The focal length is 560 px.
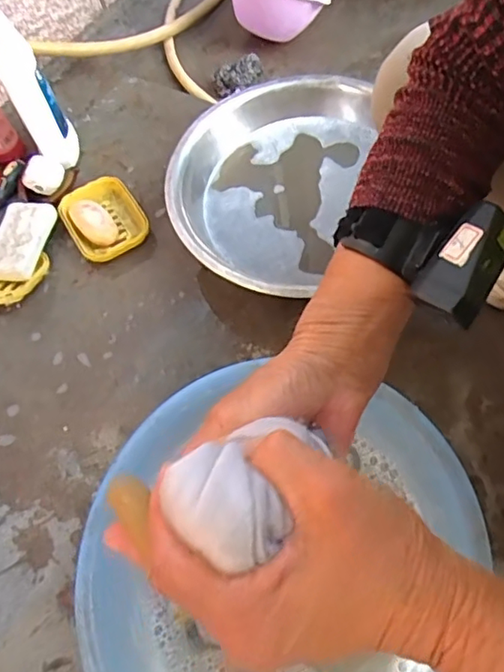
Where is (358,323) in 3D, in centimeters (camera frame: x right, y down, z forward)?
(6.0, -0.8, 30.9)

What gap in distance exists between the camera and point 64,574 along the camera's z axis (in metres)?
0.577

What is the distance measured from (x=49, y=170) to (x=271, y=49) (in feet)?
1.471

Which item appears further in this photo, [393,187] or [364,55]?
[364,55]

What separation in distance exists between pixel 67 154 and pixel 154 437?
46.5 cm

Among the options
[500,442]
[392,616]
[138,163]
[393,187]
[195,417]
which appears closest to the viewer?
[392,616]

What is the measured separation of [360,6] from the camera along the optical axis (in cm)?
98.0

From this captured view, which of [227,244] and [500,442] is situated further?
[227,244]

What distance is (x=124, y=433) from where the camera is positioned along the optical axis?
0.631 meters

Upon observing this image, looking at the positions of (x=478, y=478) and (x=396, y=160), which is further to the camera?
(x=478, y=478)

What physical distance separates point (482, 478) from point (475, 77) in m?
0.409

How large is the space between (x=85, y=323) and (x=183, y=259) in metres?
0.140

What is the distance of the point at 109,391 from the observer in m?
0.649

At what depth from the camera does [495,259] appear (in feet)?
0.933

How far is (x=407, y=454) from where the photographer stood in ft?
1.662

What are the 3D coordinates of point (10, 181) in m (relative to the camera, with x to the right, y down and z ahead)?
(-0.324, -0.211, 0.763)

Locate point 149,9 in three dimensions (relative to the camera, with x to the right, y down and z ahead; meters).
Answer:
(-0.188, -0.597, 0.967)

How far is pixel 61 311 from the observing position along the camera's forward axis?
27.69 inches

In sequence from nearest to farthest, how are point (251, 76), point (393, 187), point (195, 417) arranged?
point (393, 187) → point (195, 417) → point (251, 76)

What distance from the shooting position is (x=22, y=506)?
2.002 ft

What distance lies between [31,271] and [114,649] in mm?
414

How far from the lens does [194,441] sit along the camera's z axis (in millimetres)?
294

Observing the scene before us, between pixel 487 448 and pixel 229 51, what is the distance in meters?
0.764
